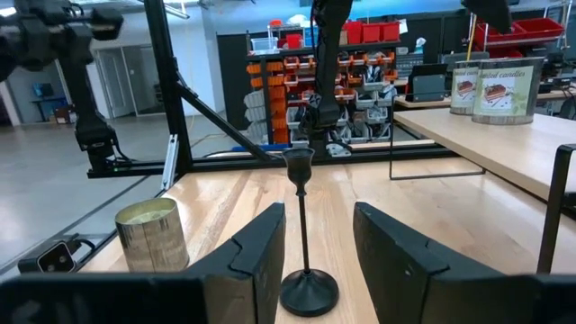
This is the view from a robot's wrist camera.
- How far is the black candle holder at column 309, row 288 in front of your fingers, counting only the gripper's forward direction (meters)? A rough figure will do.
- Roughly 0.16 meters.
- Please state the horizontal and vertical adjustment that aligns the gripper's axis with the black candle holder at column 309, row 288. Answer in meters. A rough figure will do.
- 0.01 meters to the right, 0.19 meters down.
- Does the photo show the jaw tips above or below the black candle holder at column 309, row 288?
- Above.
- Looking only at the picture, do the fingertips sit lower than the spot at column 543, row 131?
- Yes.
